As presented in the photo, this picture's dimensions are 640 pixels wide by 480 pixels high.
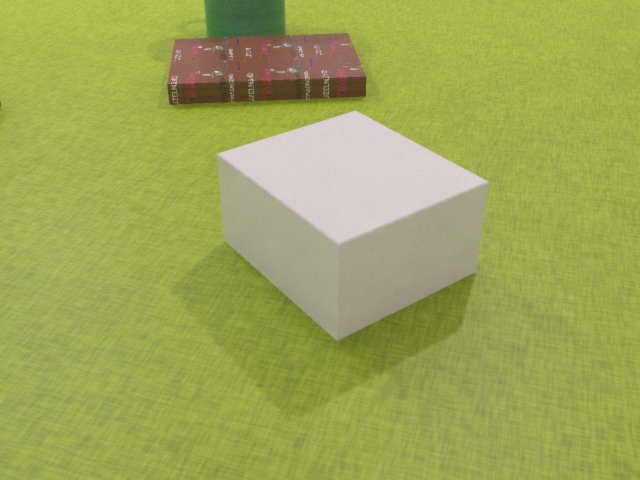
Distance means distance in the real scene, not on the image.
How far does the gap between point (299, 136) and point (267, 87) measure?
223 mm

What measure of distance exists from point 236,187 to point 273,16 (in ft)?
1.371

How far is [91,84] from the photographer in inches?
28.96

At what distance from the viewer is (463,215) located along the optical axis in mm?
439

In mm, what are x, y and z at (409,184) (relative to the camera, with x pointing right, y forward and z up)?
(52, 435, 32)

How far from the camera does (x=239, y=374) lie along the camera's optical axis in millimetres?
399

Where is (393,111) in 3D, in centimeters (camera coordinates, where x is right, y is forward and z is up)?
(6.7, 68.3, 11.8)

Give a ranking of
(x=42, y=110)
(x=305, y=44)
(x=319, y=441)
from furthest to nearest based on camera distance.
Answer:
1. (x=305, y=44)
2. (x=42, y=110)
3. (x=319, y=441)

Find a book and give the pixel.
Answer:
(264,69)

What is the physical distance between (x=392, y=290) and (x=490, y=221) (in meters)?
0.131

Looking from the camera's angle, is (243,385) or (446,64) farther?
(446,64)

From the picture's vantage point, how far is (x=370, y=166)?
0.454 meters

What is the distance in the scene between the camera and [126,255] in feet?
1.613

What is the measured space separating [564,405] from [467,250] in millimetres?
115

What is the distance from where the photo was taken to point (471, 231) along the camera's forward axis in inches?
17.76

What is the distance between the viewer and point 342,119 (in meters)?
0.510

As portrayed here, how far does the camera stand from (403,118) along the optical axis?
670 millimetres

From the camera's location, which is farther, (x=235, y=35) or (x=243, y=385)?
(x=235, y=35)
